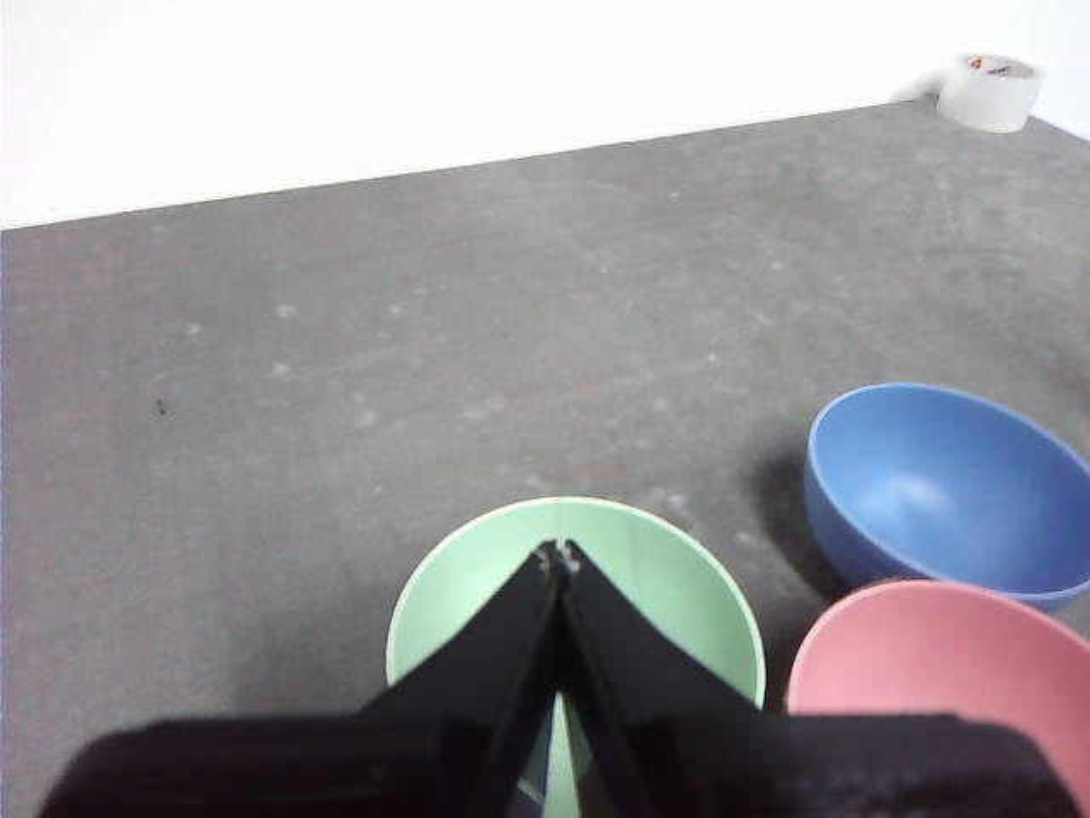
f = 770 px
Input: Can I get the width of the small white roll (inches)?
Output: 4.2 inches
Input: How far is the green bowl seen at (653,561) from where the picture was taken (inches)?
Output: 14.5 inches
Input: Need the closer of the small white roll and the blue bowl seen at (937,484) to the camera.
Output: the blue bowl
